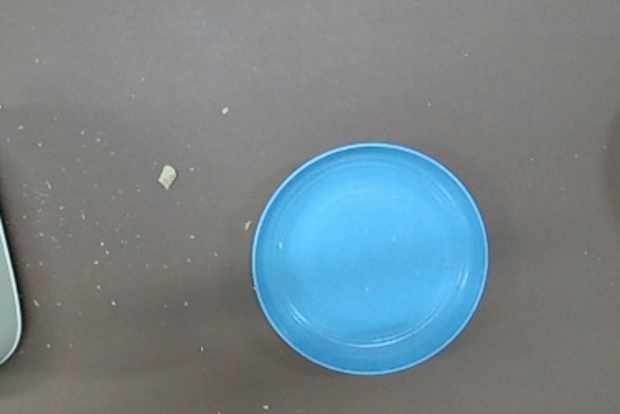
<question>What's the minimum gripper opening that fits around the blue plate?
Options: 91 millimeters | 198 millimeters</question>
<answer>198 millimeters</answer>
<question>At what distance from the camera does the blue plate appear?
Options: 165 millimeters | 90 millimeters | 301 millimeters | 552 millimeters</question>
<answer>552 millimeters</answer>
